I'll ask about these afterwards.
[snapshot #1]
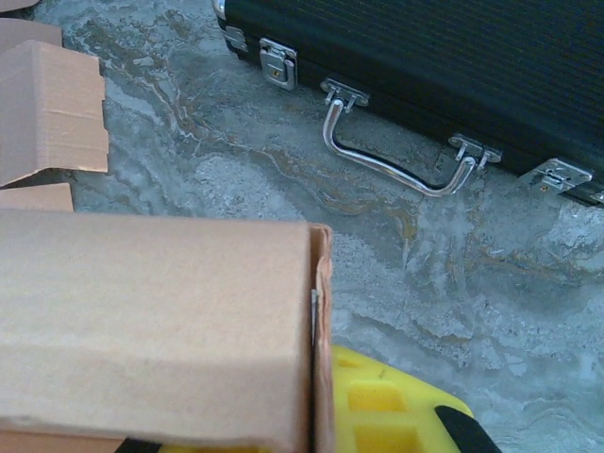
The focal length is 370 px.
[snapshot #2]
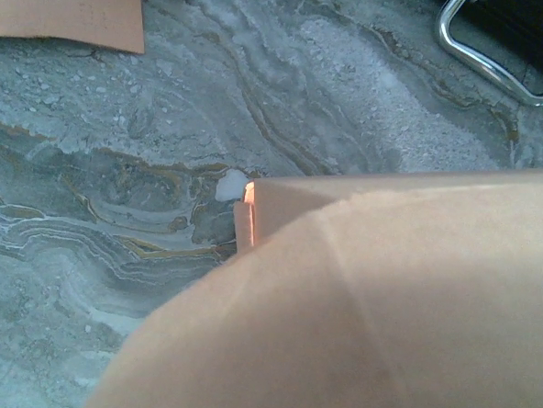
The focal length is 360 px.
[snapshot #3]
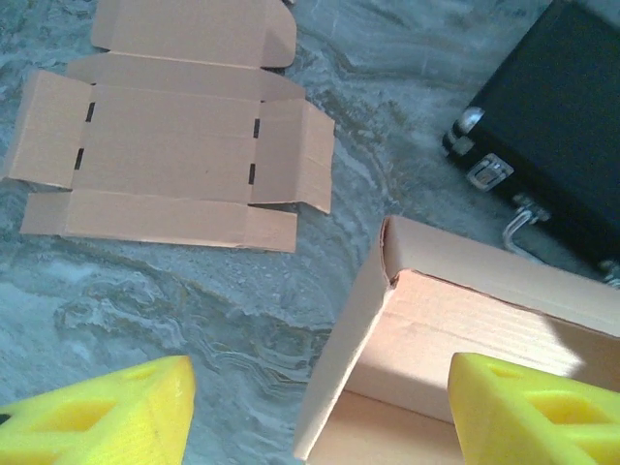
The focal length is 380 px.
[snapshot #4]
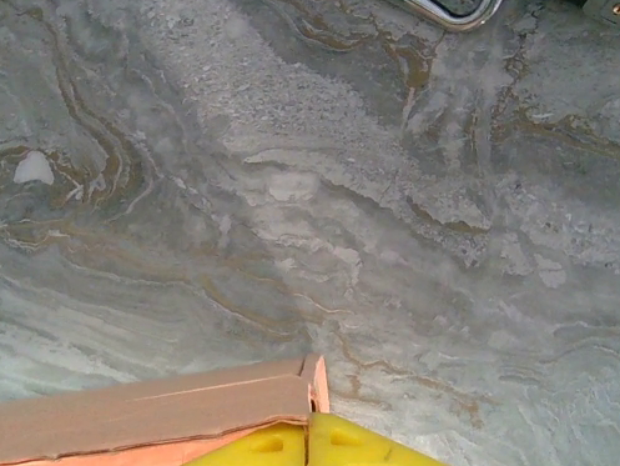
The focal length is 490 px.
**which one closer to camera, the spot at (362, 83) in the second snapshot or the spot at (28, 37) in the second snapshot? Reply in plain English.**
The nearer one is the spot at (28, 37) in the second snapshot.

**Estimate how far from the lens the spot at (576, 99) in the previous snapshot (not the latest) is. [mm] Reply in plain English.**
Estimated at 336 millimetres.

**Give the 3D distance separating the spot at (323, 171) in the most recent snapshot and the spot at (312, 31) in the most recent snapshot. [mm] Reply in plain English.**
Around 76 millimetres.

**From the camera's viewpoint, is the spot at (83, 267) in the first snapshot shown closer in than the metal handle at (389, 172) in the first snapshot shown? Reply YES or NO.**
YES

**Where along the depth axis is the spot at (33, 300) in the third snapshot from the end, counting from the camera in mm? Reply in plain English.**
144 millimetres, roughly.

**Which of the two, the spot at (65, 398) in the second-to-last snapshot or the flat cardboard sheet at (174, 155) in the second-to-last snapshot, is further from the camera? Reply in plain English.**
The flat cardboard sheet at (174, 155) in the second-to-last snapshot is further.

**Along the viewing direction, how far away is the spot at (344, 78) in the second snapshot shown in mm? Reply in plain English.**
Approximately 221 millimetres.

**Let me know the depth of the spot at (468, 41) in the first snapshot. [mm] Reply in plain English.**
Roughly 216 millimetres from the viewpoint.

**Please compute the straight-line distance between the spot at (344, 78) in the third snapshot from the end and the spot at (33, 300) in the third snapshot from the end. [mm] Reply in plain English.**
198 millimetres

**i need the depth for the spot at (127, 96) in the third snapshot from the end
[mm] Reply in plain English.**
Around 181 millimetres.

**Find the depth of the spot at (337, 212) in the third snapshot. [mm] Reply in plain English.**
I'd say 349 millimetres.

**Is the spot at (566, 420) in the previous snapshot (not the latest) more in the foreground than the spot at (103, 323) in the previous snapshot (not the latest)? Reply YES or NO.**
YES

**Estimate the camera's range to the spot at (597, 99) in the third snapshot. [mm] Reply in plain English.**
The depth is 338 millimetres.

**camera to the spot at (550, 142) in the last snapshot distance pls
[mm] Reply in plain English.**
Looks like 235 millimetres.

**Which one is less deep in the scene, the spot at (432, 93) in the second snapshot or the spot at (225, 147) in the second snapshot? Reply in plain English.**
Closer: the spot at (225, 147) in the second snapshot

